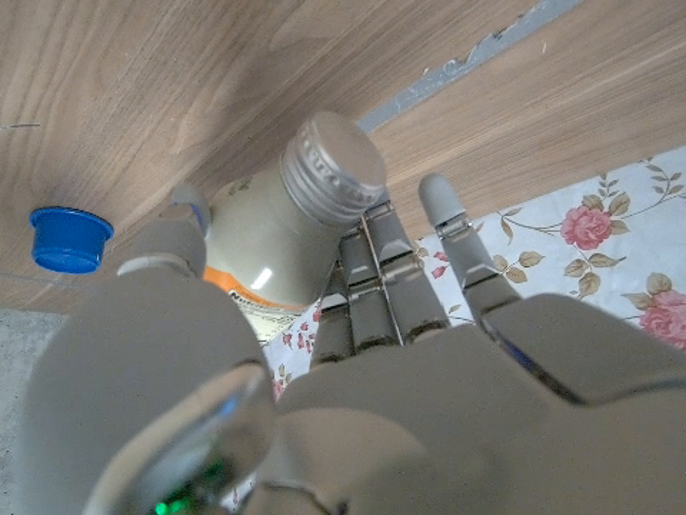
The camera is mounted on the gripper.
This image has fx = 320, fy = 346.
**Question:** If you stretched a string from the blue cup seen at (69, 239) straight to the point at (678, 316), how long would it be? Roughly is fine. Don't use digits.
**Answer:** Twenty-five inches.

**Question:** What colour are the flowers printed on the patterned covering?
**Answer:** The printed flowers are pink.

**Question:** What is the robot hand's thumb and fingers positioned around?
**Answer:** The robot hand's thumb and fingers are around a bottle with a screw cap.

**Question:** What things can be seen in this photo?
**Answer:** A robot hand, a capped bottle, a small blue plastic object, a wood-grain surface and a floral-patterned covering are in view.

